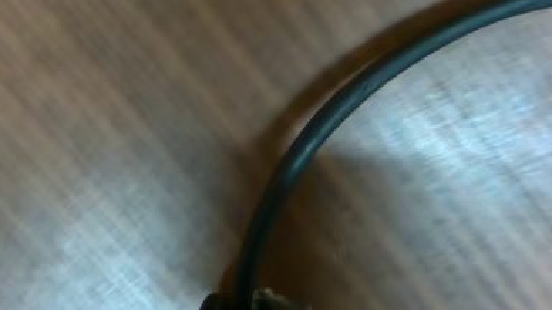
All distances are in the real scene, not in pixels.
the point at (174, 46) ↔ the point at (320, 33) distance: 1 inch
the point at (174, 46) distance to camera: 3 inches
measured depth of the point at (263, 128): 3 inches
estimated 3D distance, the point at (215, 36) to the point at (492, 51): 2 inches
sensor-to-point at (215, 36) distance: 3 inches
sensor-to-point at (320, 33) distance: 3 inches
